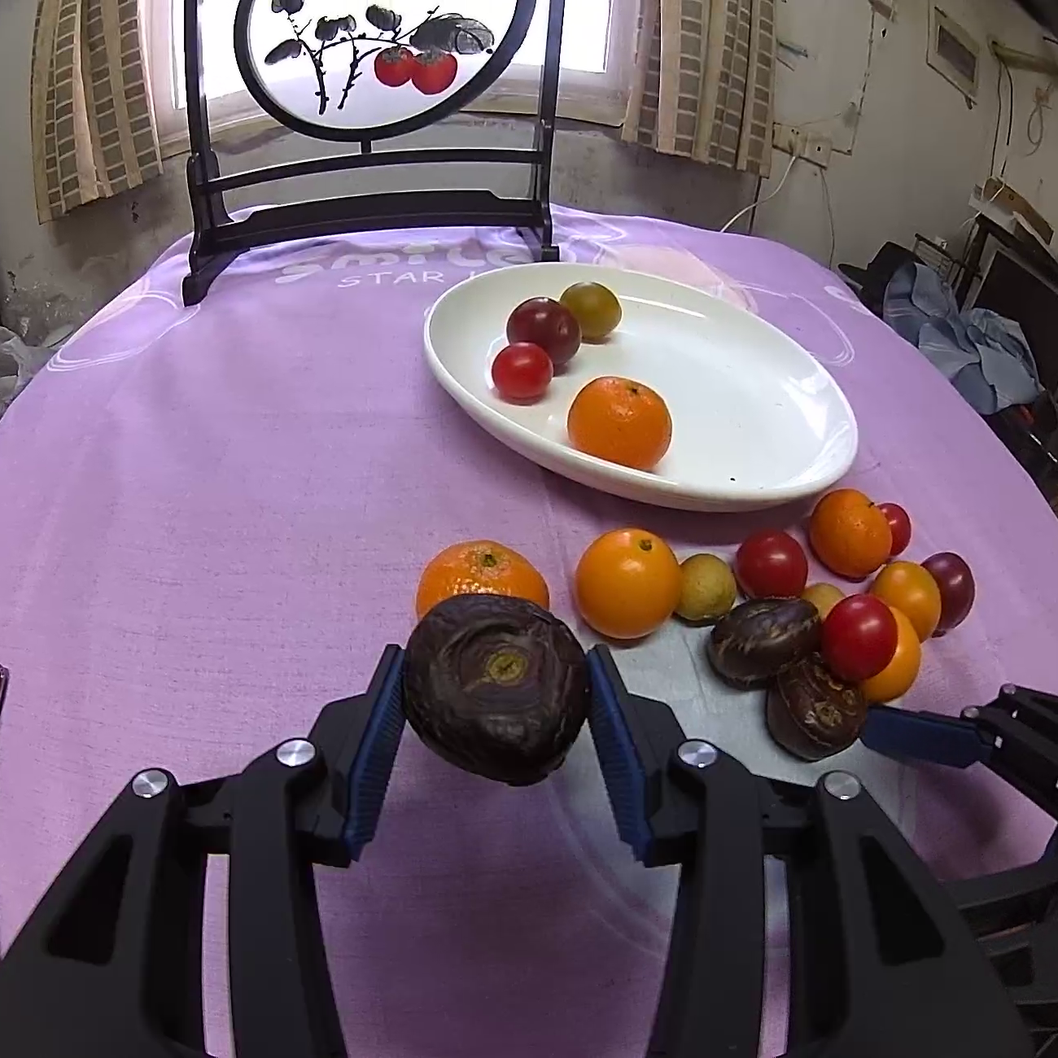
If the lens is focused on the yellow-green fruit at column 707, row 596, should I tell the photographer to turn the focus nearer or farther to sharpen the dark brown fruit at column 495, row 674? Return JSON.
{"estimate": "nearer"}
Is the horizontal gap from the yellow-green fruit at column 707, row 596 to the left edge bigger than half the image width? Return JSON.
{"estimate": "yes"}
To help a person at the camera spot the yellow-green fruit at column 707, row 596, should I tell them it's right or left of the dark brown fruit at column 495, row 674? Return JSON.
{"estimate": "right"}
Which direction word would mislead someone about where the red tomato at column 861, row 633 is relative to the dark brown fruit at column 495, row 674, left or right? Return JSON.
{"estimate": "left"}
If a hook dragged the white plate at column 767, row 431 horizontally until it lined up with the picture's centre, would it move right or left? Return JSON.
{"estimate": "left"}
